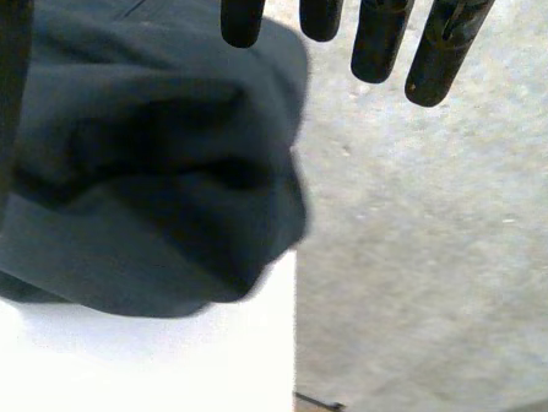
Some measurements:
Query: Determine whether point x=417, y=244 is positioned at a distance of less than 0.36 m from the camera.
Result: No.
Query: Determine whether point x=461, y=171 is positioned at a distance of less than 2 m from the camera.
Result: Yes.
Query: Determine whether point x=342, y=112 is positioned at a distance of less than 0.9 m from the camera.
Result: Yes.
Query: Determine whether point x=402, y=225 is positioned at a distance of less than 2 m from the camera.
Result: Yes.
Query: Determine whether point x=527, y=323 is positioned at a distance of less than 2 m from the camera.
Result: Yes.
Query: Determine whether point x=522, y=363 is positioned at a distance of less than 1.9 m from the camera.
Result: Yes.
